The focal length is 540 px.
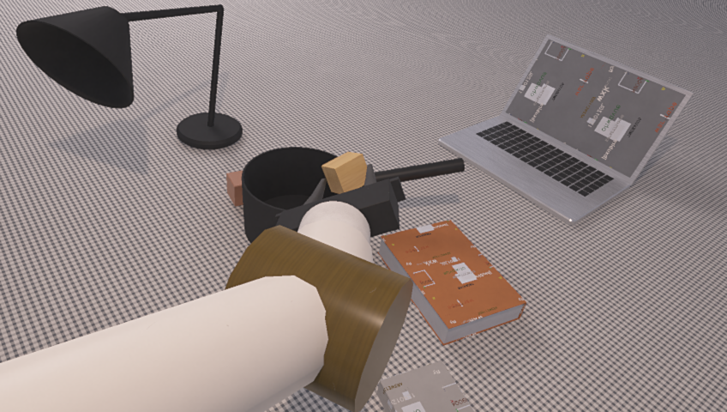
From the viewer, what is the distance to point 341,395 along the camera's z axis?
29.5 cm

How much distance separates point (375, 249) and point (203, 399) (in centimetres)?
61.4

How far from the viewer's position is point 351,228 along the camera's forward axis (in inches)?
15.18

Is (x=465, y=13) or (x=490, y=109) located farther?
(x=465, y=13)

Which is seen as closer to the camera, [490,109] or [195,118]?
[195,118]

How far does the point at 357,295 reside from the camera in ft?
0.972

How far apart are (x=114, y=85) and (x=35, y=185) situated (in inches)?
10.40

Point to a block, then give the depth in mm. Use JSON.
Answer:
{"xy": [345, 172], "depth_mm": 550}

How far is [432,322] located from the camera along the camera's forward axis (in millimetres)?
712

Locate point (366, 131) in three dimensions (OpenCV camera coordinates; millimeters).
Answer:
(6, -154, 1119)

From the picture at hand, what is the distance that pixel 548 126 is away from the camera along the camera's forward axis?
1159 mm

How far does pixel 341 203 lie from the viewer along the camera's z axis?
16.67 inches

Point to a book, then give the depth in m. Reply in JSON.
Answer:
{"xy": [451, 281], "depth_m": 0.743}

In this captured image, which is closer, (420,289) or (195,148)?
(420,289)

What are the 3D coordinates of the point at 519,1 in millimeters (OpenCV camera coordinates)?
(598, -785, 2068)

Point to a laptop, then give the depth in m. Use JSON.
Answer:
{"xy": [573, 130], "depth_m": 1.126}

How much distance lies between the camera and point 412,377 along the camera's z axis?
0.618 metres

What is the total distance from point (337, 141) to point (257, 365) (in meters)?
0.851

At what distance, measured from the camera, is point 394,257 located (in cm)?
77.5

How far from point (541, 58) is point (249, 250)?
104.1cm
